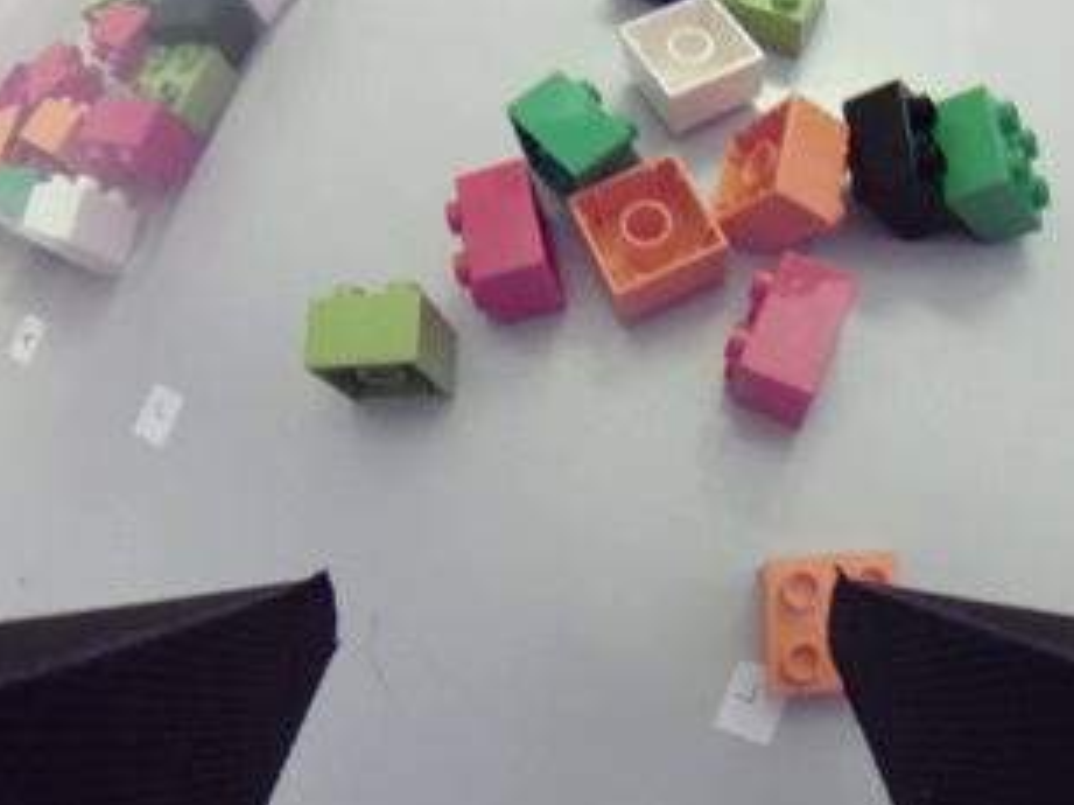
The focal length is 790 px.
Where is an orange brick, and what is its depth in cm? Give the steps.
Position in the image: (655, 243)
Edges: (592, 262), (703, 212)
Apparent span = √((703 − 592)² + (262 − 212)²) = 122 px
Actual span ≈ 3.3 cm
Depth = focal length × actual span ÷ apparent span = 790 × 3.3 ÷ 122 = 21.4 cm
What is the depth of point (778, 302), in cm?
17.8
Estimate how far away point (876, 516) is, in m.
0.191
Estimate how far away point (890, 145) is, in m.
0.184
